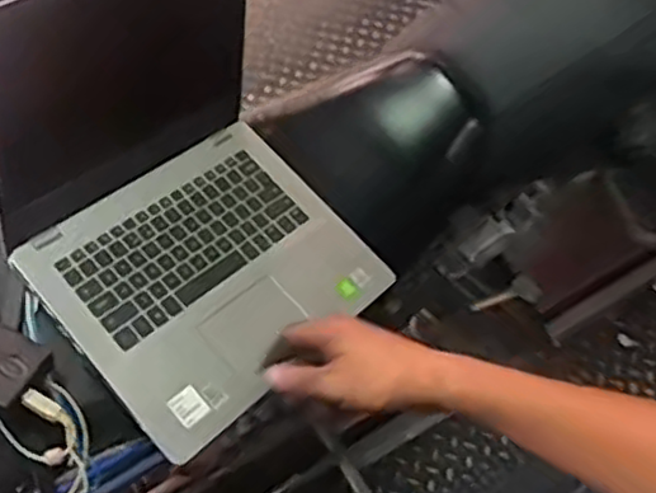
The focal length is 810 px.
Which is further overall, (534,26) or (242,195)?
(534,26)

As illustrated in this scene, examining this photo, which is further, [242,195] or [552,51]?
[552,51]

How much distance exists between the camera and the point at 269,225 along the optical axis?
85.1 cm

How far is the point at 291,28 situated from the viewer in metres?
2.066

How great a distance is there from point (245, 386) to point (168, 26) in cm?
36.3

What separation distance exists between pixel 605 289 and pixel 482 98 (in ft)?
3.408

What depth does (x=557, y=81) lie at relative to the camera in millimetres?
981

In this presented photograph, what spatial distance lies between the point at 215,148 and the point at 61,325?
0.913ft

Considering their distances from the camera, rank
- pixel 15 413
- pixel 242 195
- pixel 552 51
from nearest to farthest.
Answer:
pixel 15 413, pixel 242 195, pixel 552 51

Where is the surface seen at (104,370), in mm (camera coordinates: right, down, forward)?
(-192, 108, 681)

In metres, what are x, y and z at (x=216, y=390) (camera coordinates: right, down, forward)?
(-0.100, 0.127, 0.718)

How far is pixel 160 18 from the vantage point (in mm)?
788

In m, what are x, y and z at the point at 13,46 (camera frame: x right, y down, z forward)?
(-0.287, -0.186, 0.696)

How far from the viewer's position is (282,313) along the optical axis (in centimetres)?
79.3

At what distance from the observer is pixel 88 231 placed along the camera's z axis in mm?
739

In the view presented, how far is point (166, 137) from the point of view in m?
0.829

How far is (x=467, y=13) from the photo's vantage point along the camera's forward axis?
0.988m

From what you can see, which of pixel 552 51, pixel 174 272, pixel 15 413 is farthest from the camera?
pixel 552 51

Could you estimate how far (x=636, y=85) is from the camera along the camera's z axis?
0.977 m

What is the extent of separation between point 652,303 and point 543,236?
0.284 metres

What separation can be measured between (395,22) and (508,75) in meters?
1.227

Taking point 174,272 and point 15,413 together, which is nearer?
point 15,413

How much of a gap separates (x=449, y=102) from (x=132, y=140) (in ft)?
1.229
